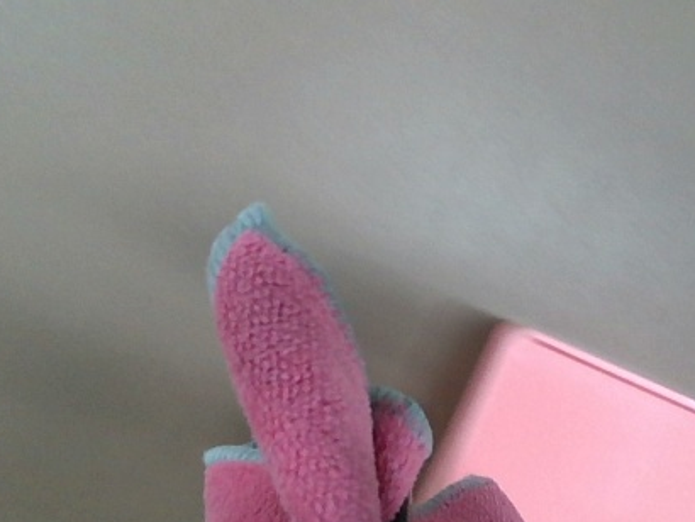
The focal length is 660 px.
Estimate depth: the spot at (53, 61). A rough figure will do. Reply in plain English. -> By my estimate, the spot at (53, 61) is 17 inches from the camera.
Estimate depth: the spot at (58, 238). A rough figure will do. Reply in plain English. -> By my estimate, the spot at (58, 238) is 18 inches from the camera.
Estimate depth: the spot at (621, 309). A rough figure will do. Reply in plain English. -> By my estimate, the spot at (621, 309) is 16 inches from the camera.
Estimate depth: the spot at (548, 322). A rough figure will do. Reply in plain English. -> By my estimate, the spot at (548, 322) is 16 inches from the camera.
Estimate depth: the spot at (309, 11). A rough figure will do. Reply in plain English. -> By my estimate, the spot at (309, 11) is 16 inches from the camera.
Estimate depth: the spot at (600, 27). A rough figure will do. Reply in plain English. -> By my estimate, the spot at (600, 27) is 16 inches from the camera.
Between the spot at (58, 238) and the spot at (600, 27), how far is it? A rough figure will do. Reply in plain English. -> Taking depth into account, the spot at (600, 27) and the spot at (58, 238) are 15 inches apart.
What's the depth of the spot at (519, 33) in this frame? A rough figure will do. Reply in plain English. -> The range from the camera to the spot at (519, 33) is 16 inches.
